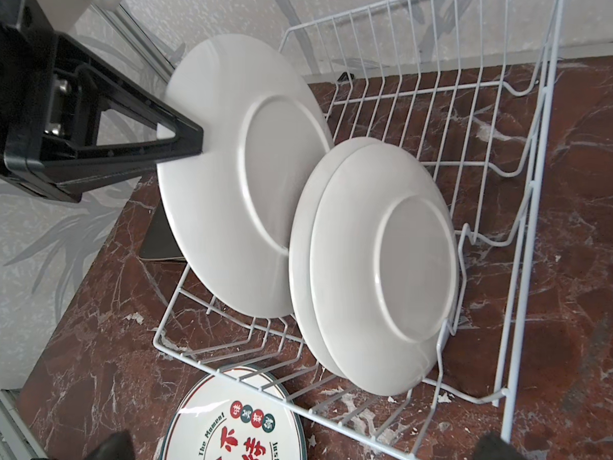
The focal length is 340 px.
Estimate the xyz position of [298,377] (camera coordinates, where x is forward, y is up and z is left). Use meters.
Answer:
(0.396, -0.164, 0.010)

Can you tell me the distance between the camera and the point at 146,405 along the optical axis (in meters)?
0.479

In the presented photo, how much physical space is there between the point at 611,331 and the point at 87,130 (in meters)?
0.415

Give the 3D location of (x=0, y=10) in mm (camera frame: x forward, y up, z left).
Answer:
(144, 84, 126)

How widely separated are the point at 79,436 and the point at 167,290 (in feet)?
0.802

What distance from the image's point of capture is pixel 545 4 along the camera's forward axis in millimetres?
432

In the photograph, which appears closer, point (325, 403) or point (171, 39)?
point (325, 403)

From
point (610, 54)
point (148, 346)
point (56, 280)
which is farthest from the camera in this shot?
point (56, 280)

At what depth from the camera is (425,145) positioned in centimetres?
46.4

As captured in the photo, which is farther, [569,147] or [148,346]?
[148,346]

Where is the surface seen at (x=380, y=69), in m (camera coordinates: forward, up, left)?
(0.580, 0.242, -0.119)

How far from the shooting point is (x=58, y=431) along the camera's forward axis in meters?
0.535

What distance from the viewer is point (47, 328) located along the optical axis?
28.06 inches

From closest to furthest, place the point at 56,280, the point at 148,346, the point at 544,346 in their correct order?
the point at 544,346, the point at 148,346, the point at 56,280

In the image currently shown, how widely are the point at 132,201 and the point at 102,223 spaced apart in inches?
4.22

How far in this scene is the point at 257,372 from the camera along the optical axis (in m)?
0.396

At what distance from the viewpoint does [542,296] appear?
32.7 centimetres

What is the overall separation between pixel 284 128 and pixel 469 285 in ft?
0.803

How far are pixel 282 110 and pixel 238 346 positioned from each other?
0.307 m

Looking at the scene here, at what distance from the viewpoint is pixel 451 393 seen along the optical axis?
32.2cm

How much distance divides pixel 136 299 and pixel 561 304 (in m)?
0.602

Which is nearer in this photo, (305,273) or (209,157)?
(209,157)

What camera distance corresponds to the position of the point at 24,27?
14.9 cm
